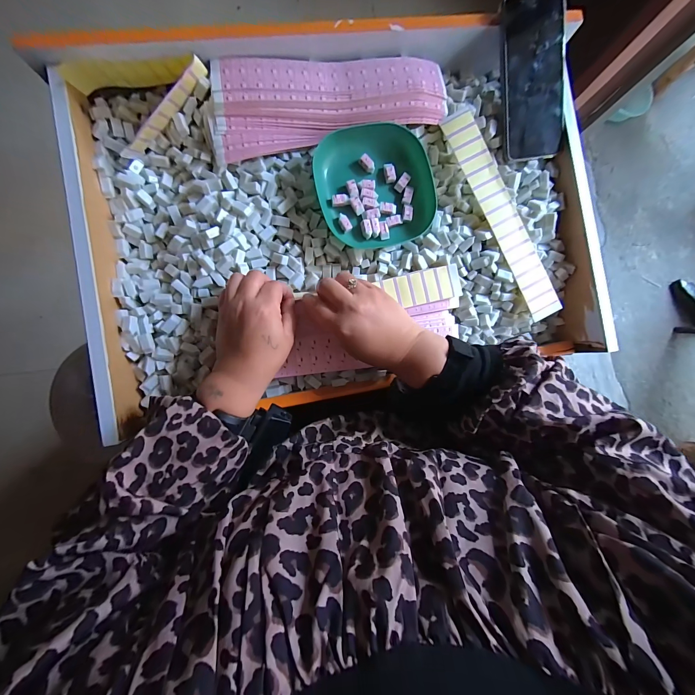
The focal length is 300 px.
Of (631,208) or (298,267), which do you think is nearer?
(298,267)

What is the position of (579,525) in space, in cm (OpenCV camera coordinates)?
(14.1, 10.8, 18.3)

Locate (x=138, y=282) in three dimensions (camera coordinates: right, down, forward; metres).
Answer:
(-0.234, -0.072, 0.338)

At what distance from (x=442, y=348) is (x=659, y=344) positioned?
1.28m

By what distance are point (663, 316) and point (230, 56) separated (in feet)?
4.83

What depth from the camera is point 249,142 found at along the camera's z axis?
1.123ft

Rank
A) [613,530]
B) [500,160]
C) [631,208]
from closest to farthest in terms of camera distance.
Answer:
[613,530]
[500,160]
[631,208]

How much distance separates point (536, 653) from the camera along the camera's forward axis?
0.14 meters

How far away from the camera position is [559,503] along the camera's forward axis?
20.9 centimetres

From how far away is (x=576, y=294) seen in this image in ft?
1.29

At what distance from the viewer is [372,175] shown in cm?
37.0

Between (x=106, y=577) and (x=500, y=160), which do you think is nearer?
(x=106, y=577)

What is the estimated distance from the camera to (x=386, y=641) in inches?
5.81

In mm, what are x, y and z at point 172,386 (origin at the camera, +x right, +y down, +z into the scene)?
(-202, 46, 348)

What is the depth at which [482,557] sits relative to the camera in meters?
0.18

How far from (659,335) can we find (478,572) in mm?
1389

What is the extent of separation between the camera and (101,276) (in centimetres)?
31.9

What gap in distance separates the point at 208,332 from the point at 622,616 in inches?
14.91

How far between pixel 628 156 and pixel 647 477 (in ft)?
4.69

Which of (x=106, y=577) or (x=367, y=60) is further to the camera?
(x=367, y=60)

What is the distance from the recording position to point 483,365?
29.4 centimetres

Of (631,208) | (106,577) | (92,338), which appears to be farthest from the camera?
(631,208)

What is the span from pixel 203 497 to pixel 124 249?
294mm
